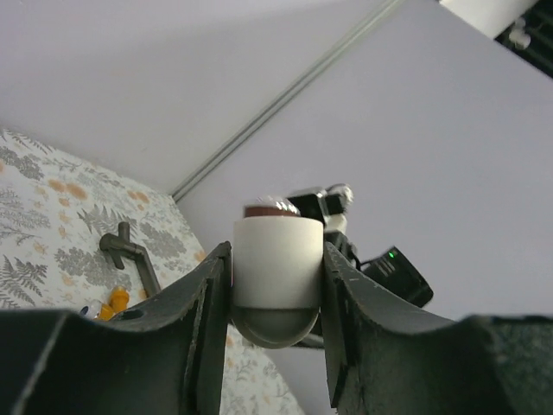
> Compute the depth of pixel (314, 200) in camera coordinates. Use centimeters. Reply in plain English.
Relative to the camera, pixel (314, 200) sits at a depth of 34.7cm.
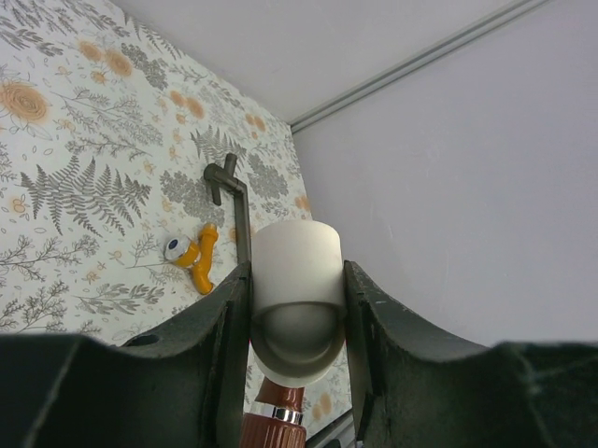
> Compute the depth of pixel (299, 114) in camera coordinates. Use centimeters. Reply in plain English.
Relative to the camera, pixel (299, 114) sits at a depth of 97.9cm.
